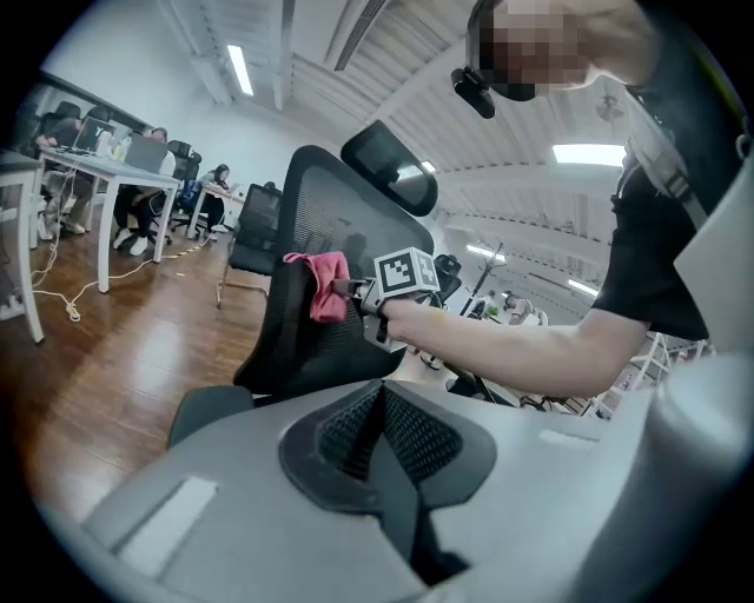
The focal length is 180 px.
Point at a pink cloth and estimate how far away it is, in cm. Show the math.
Pixel: (326, 284)
Opposite edges: (315, 255), (318, 322)
Size in pixels = sqrt((318 - 315)**2 + (322 - 255)**2) = 67 px
Actual size ~ 13.1 cm
Distance from the camera = focal length * actual size / size in pixels = 180 * 13.1 / 67 = 35.2 cm
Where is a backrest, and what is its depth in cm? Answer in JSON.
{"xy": [319, 225], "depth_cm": 34.3}
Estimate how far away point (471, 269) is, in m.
4.587
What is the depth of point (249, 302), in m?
1.294
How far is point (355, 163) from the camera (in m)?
0.384
